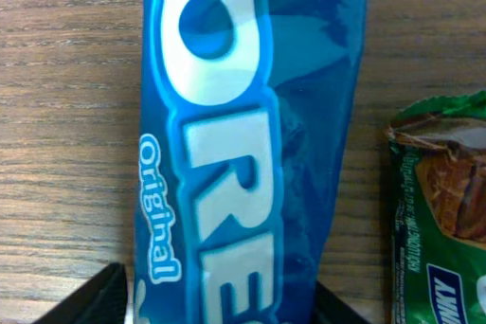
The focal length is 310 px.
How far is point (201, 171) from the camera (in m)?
0.061
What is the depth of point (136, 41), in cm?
9.5
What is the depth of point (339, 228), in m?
0.097
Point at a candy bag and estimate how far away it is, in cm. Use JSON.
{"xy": [250, 61], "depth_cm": 5.8}
